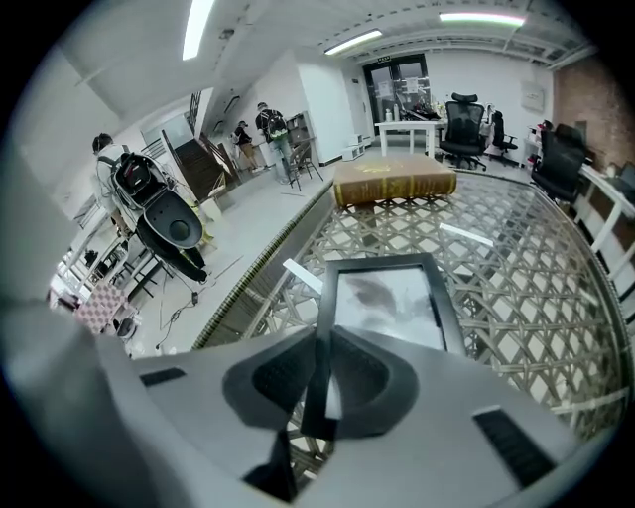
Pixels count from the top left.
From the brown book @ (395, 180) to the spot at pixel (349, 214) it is 10 centimetres.
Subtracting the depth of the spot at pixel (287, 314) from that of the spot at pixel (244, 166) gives 369 centimetres.
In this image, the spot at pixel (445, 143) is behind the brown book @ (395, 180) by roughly 105 centimetres.
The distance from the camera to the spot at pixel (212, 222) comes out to 249 centimetres.
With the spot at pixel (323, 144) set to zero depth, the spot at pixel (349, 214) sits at -262 centimetres.
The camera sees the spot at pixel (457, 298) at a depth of 12 centimetres.
